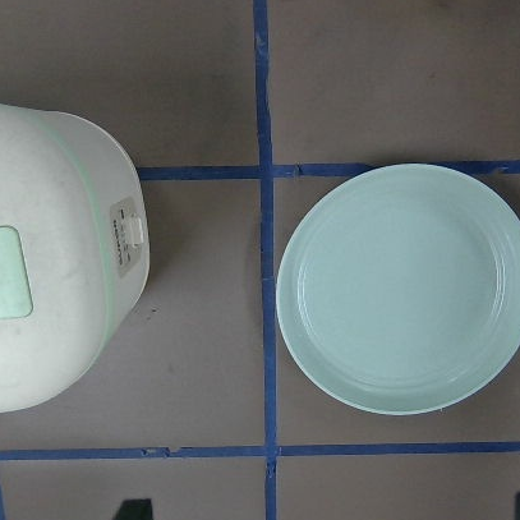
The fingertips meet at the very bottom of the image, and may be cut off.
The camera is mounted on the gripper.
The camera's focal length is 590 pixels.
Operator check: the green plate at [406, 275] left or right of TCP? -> right
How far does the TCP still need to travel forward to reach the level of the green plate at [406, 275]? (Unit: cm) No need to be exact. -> 31 centimetres
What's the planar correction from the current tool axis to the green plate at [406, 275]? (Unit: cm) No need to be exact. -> 8 centimetres to the right and 4 centimetres up
